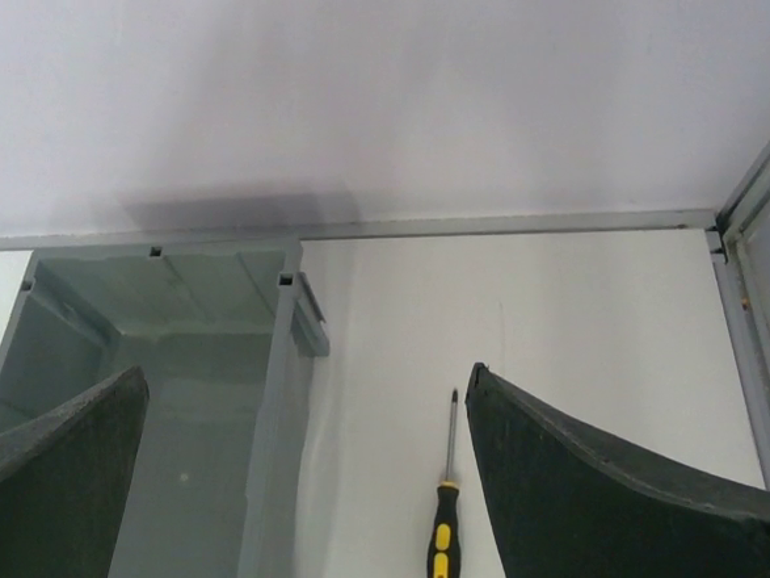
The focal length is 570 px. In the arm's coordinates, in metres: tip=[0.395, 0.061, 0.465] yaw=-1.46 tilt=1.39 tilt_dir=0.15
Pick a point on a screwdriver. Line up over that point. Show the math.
Screwdriver: at (441, 539)
Where the gripper would land: (413, 551)
Error right in the picture ≈ 0.028 m
Error up in the picture ≈ 0.007 m
Picture right, in the arm's axes = (cos(yaw), sin(yaw)) = (cos(-1.46), sin(-1.46)) = (0.111, -0.994)
Picture up, in the arm's axes = (-sin(yaw), cos(yaw)) = (0.994, 0.111)
Move = error right · picture right + error up · picture up = 0.028 · (0.111, -0.994) + 0.007 · (0.994, 0.111) = (0.010, -0.027) m
Target = tip + move = (0.395, 0.061) + (0.010, -0.027) = (0.405, 0.034) m
Length of the move = √(0.010² + (-0.027)²) = 0.029 m
Already lined up (within 0.02 m)? 0.029 ≥ 0.02, so no
